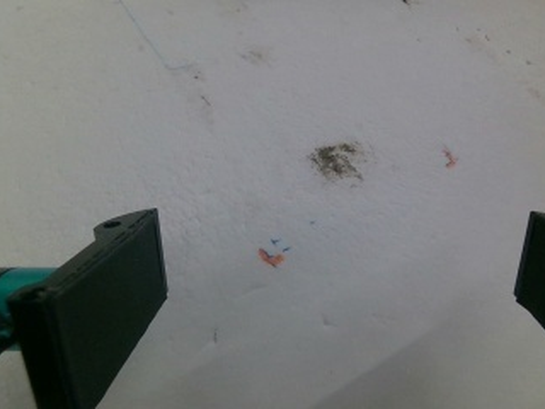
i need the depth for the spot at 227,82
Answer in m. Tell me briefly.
From the lens, the spot at 227,82 is about 0.178 meters away.
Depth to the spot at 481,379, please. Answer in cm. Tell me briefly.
The camera sees the spot at 481,379 at a depth of 11.6 centimeters.
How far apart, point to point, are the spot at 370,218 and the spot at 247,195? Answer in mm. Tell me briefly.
distance from the spot at 370,218 to the spot at 247,195 is roughly 50 millimeters
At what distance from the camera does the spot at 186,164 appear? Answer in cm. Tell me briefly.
The estimated depth of the spot at 186,164 from the camera is 15.0 centimeters.
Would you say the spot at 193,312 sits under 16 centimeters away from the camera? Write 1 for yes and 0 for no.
1
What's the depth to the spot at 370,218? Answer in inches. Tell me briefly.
In this image, the depth of the spot at 370,218 is roughly 5.7 inches.
